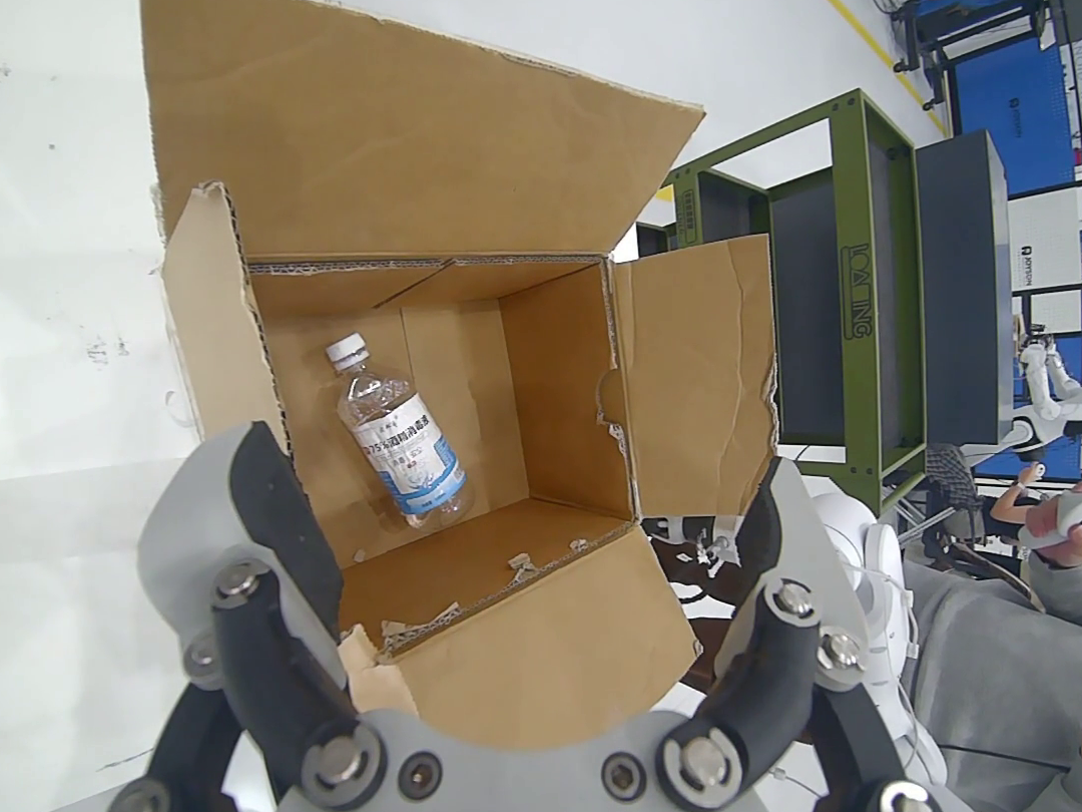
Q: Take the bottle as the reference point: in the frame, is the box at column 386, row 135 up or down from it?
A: Up
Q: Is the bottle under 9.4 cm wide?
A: Yes
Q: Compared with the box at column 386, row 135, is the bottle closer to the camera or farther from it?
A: Farther
